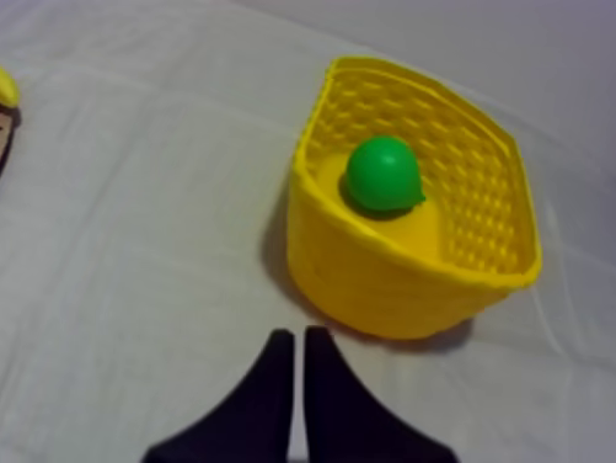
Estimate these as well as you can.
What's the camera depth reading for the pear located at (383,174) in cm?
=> 38.7
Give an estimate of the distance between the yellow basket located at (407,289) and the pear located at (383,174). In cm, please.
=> 13.9
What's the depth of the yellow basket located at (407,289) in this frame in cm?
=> 27.5
